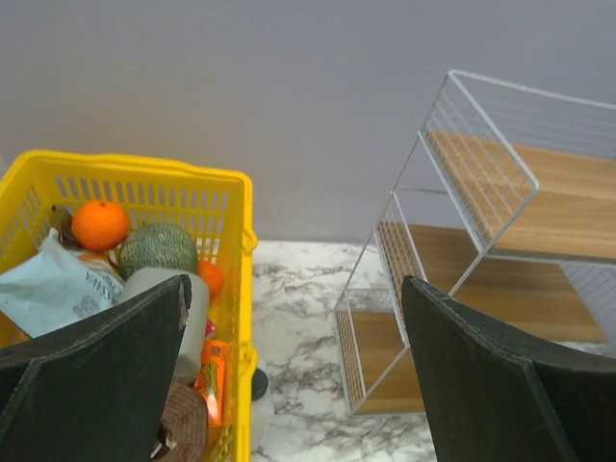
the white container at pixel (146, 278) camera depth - 445 mm.
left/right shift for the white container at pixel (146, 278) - 188 mm left.
